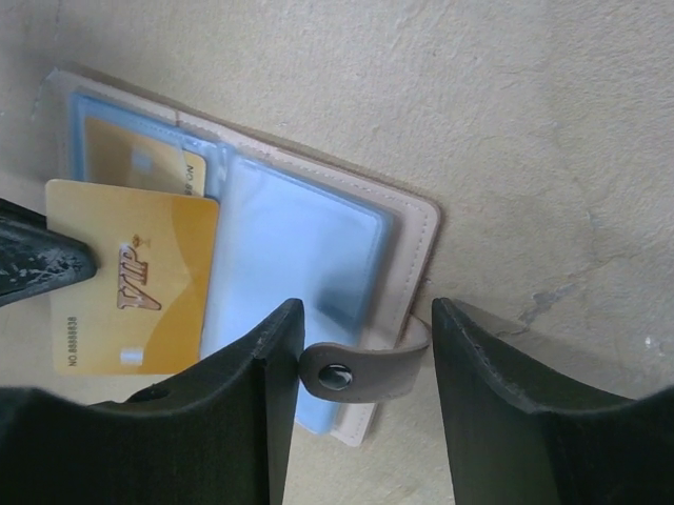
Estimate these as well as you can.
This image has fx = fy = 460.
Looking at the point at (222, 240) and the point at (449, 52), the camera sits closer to the point at (449, 52).
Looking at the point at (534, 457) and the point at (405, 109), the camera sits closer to the point at (534, 457).
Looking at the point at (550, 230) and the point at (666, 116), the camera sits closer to the point at (666, 116).
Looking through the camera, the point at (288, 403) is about one hundred eighteen millimetres away.
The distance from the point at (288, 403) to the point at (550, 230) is eighty-seven millimetres.
